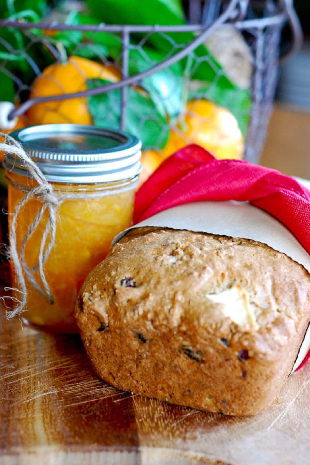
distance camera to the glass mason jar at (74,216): 39.1 cm
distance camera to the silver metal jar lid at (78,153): 38.3 cm
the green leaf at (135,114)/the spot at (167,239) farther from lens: the green leaf at (135,114)
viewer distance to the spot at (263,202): 40.8 cm
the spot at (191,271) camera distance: 35.8 cm
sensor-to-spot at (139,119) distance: 51.7 cm
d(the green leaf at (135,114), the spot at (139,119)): 0.4 cm
